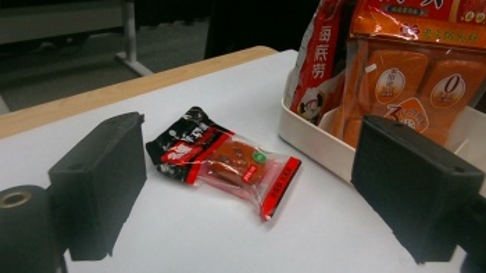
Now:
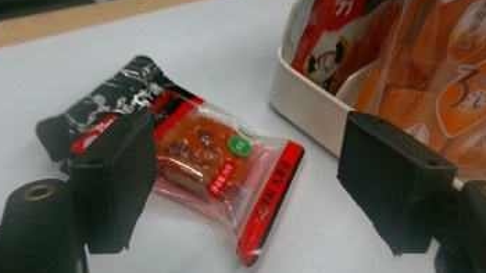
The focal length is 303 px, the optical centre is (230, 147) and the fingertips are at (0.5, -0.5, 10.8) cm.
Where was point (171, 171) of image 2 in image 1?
[220, 170]
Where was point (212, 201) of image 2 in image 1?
[244, 186]
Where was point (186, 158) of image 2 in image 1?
[228, 163]
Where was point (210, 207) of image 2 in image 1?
[243, 190]
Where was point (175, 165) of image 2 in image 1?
[222, 167]
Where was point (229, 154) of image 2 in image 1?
[253, 161]
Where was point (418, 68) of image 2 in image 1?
[363, 107]
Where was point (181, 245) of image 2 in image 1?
[226, 212]
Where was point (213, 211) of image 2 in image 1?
[245, 193]
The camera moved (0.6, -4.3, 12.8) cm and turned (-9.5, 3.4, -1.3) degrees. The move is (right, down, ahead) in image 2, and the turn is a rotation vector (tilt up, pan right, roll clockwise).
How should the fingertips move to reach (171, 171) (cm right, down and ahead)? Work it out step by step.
Match in image 1: (220, 170)
Lens distortion: small
Without the rotation = (220, 170) rotated by (9.5, -3.4, 1.3) degrees = (202, 119)
Shift in y = 119 - 171 = -52 px
Pixels from centre = 119 - 147 = -28 px
Depth = (focal length * move down - pixels from centre * move ahead) / shift = (303 * (-4.3) - (-28) * 12.8) / (-52) = (-1302.9 - (-358.4)) / (-52) = -944.5 / (-52) = 18.2 cm
Right of the camera = (x - centre x) * depth / focal length = (171 - 230) * 18.2 / 303 = -3.5 cm
Down from the camera = (y - centre y) * depth / focal length = (171 - 147) * 18.2 / 303 = 1.4 cm
Offset = (right, down, depth) - fingertips = (-3.5, 1.4, 18.2) - (0.5, -0.5, 10.8) = (-4.0, 1.9, 7.4) cm
Between the fingers? no
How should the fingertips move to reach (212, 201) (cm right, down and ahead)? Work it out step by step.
Match in image 1: (244, 186)
Lens distortion: small
Without the rotation = (244, 186) rotated by (9.5, -3.4, 1.3) degrees = (226, 136)
Shift in y = 136 - 201 = -65 px
Pixels from centre = 136 - 147 = -11 px
Depth = (focal length * move down - pixels from centre * move ahead) / shift = (303 * (-4.3) - (-11) * 12.8) / (-65) = (-1302.9 - (-140.8)) / (-65) = -1162.1 / (-65) = 17.9 cm
Right of the camera = (x - centre x) * depth / focal length = (212 - 230) * 17.9 / 303 = -1.1 cm
Down from the camera = (y - centre y) * depth / focal length = (201 - 147) * 17.9 / 303 = 3.2 cm
Offset = (right, down, depth) - fingertips = (-1.1, 3.2, 17.9) - (0.5, -0.5, 10.8) = (-1.6, 3.7, 7.1) cm
Between the fingers? no
